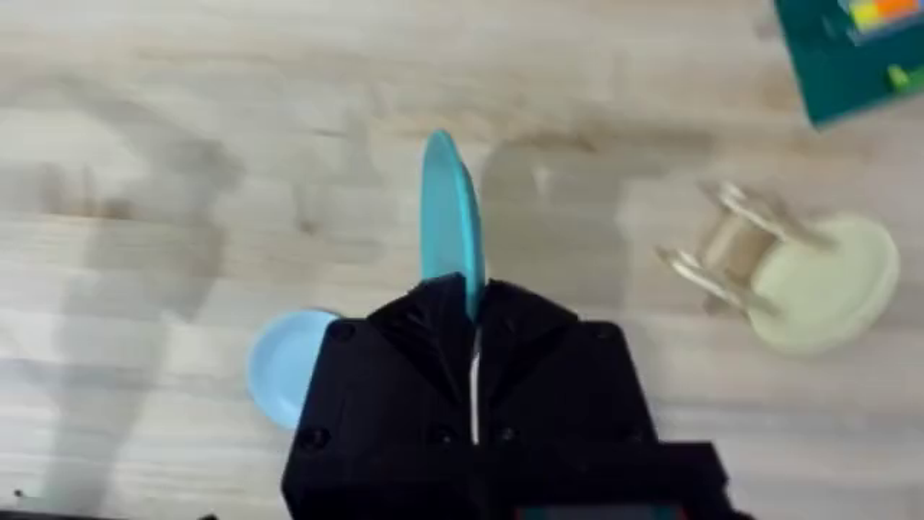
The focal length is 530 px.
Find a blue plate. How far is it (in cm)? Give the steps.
Location: (286, 348)
Endpoints: (264, 413), (303, 311)
Size in pixels = √((303 - 264)² + (413 - 311)²) = 109 px
Physical size ≈ 10.2 cm
Depth = focal length · physical size / size in pixels = 530 · 10.2 / 109 = 49.6 cm
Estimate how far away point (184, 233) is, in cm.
47.1
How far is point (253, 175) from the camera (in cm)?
46.4
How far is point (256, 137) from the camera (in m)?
0.461
